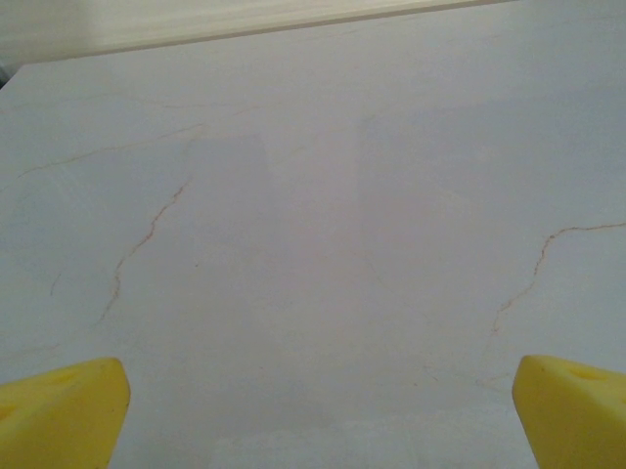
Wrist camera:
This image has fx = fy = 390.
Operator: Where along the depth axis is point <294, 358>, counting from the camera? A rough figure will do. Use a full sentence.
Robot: The camera is separated from point <294, 358> by 164mm.
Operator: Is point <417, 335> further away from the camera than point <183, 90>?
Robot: no
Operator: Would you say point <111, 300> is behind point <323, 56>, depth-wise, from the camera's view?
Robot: no
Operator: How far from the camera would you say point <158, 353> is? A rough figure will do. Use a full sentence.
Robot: The camera is separated from point <158, 353> by 172mm.
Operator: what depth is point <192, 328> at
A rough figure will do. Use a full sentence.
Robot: Point <192, 328> is at a depth of 178mm.
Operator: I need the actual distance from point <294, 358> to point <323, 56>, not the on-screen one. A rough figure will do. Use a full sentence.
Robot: In the real scene, point <294, 358> and point <323, 56> are separated by 275mm, point to point.
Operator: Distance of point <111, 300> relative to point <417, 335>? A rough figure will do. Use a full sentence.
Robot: Measured in 3D, the distance from point <417, 335> to point <111, 300> is 150mm.
